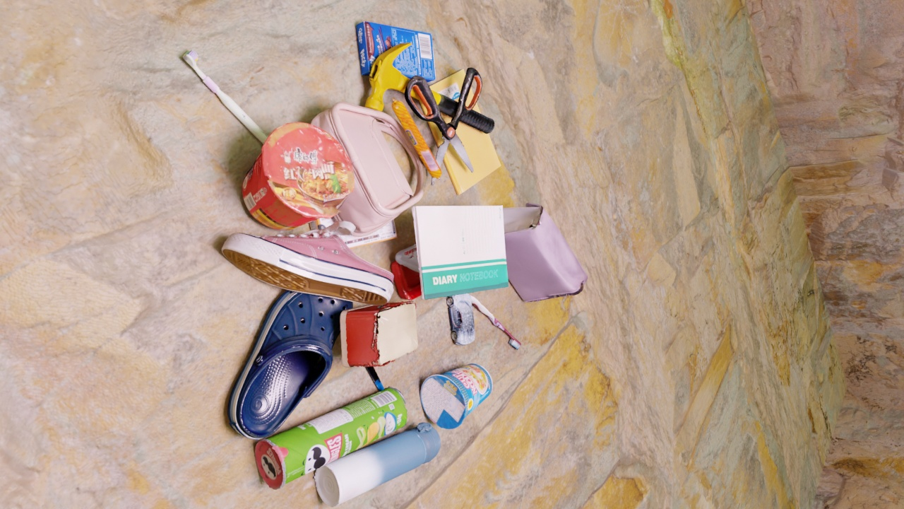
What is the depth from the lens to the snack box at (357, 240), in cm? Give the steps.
Opposite edges: (309, 229), (396, 232)
True size across the view ≈ 14.0 cm
Apparent size = √((396 − 309)² + (232 − 229)²) = 87 px
Focal length ≈ 650 px
Distance from the camera = focal length × true size ÷ apparent size = 650 × 14.0 ÷ 87 = 104.6 cm
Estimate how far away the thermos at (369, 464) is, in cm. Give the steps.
Opposite edges: (316, 491), (438, 434)
True size across the view ≈ 21.4 cm
Apparent size = √((438 − 316)² + (491 − 434)²) = 135 px
Distance from the camera = focal length × true size ÷ apparent size = 650 × 21.4 ÷ 135 = 103.0 cm
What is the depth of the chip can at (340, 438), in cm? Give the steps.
Opposite edges: (257, 469), (406, 408)
True size across the view ≈ 24.0 cm
Apparent size = √((406 − 257)² + (469 − 408)²) = 161 px
Distance from the camera = focal length × true size ÷ apparent size = 650 × 24.0 ÷ 161 = 96.9 cm
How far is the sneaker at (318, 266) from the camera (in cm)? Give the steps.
Opposite edges: (223, 244), (393, 274)
True size across the view ≈ 24.4 cm
Apparent size = √((393 − 223)² + (274 − 244)²) = 173 px
Distance from the camera = focal length × true size ÷ apparent size = 650 × 24.4 ÷ 173 = 91.7 cm
